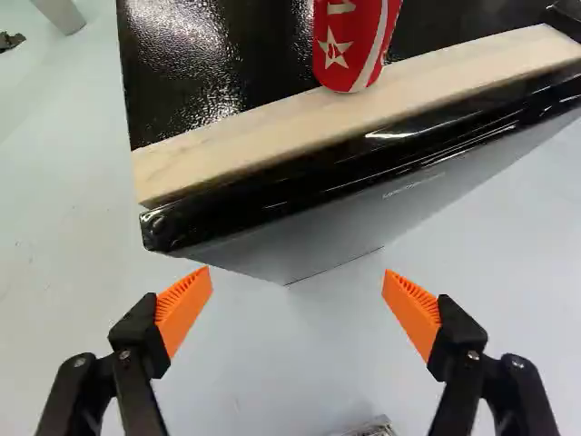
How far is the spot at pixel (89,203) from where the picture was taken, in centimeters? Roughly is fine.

approx. 106 centimeters

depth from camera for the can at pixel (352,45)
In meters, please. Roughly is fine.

approx. 0.15 meters

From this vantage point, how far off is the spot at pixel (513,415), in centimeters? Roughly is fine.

approx. 9 centimeters

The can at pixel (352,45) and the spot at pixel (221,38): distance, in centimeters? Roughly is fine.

approx. 16 centimeters

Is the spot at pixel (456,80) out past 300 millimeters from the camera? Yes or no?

no

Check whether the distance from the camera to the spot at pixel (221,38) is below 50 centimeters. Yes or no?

yes

